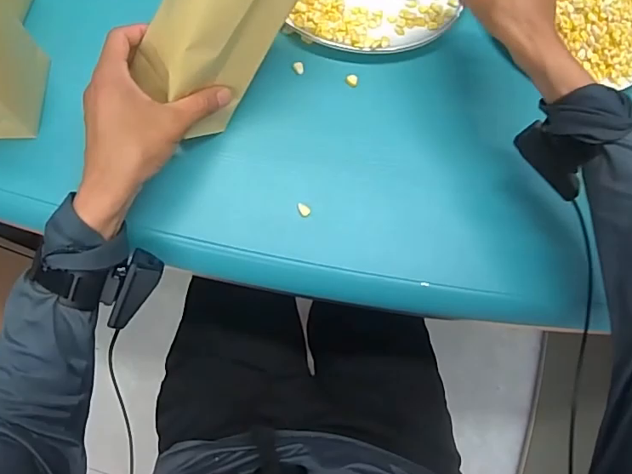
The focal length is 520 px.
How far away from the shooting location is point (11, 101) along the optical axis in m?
0.397

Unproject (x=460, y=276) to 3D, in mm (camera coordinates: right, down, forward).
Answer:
(129, 38, 457)

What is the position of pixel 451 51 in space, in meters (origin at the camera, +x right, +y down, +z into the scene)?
(0.143, -0.184, 0.500)

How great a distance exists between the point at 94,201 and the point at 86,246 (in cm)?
3.5

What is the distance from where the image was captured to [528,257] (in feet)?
1.503

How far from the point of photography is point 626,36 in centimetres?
47.9

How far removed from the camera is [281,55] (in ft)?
1.597

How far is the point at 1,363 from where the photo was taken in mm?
356

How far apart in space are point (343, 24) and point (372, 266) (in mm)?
234

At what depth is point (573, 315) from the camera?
440 mm

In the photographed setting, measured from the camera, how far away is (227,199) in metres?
0.459

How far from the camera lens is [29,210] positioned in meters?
0.504

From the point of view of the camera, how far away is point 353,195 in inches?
18.47

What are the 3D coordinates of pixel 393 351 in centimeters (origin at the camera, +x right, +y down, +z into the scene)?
(10.7, 15.9, 70.6)

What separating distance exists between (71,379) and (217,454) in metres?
0.209
